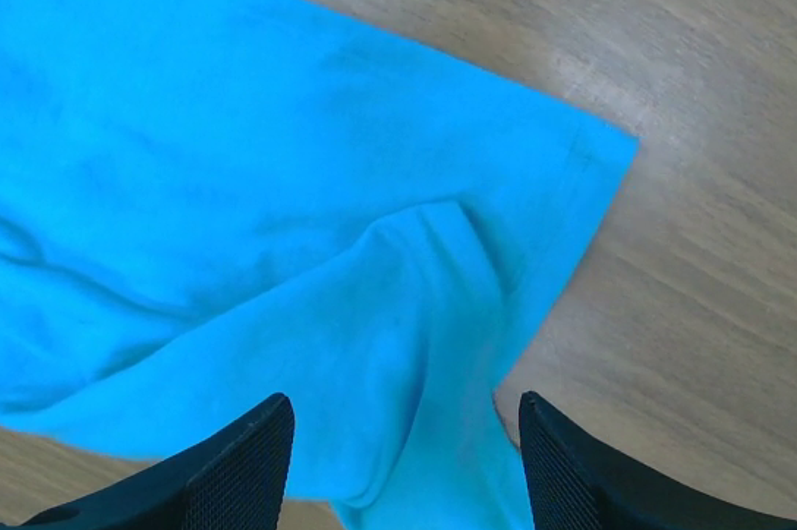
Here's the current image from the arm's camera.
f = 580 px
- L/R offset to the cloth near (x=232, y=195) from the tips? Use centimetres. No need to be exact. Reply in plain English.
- Measured left/right from the fingertips, the cloth near (x=232, y=195) sits 6 cm left.
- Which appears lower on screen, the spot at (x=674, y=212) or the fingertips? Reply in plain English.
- In the image, the fingertips appear lower than the spot at (x=674, y=212).
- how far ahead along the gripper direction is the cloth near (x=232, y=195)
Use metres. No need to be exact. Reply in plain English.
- The approach depth from the fingertips to the cloth near (x=232, y=195) is about 0.08 m.
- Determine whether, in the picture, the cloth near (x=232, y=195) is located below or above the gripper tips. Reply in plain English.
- The cloth near (x=232, y=195) appears above the gripper tips in the picture.
